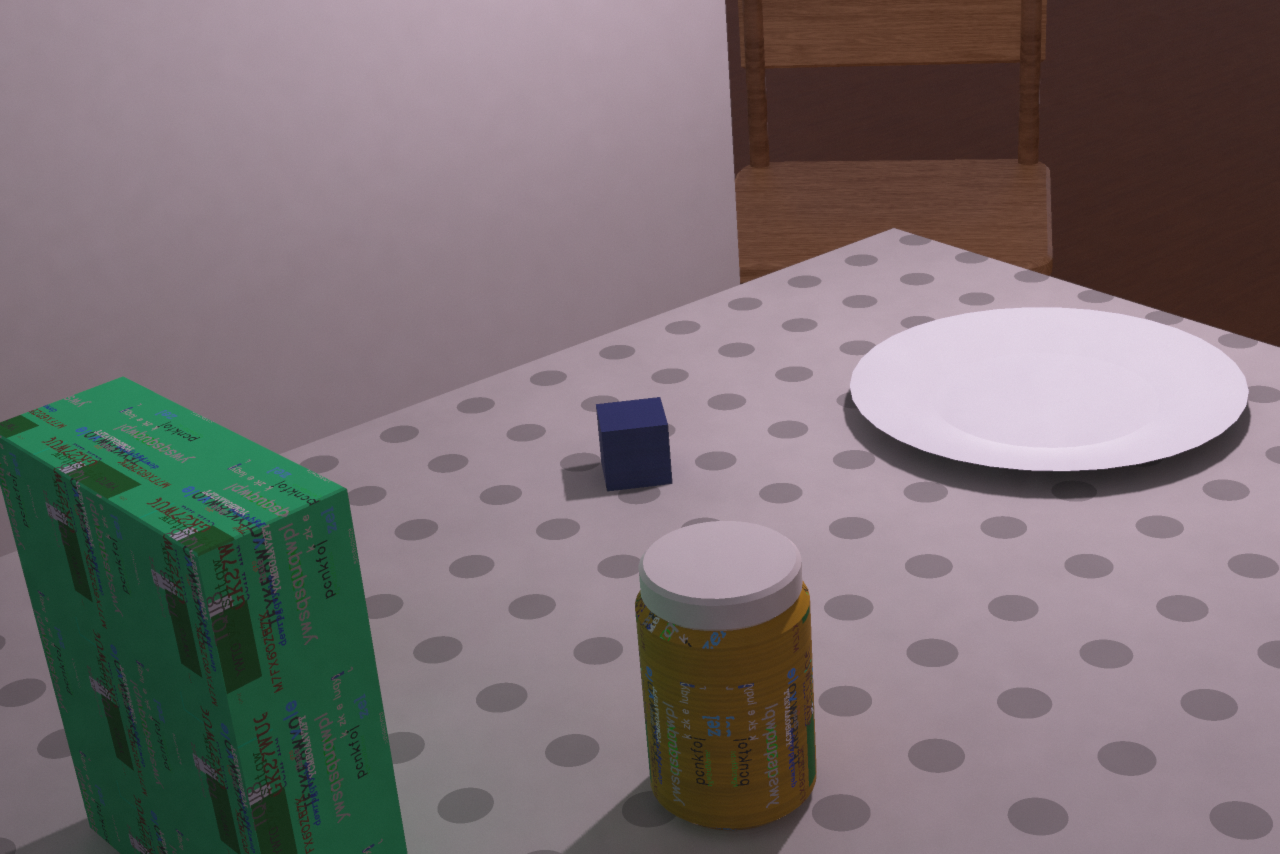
distance camera to the plate at (1049, 389) - 109.5 cm
estimated depth of the point at (403, 755) - 80.9 cm
estimated depth of the jar at (727, 674) - 70.3 cm
the jar at (727, 674)–the cube at (634, 444) distance - 32.6 cm
estimated depth of the cube at (634, 444) - 101.5 cm
the point at (542, 658) depth estimate - 87.3 cm
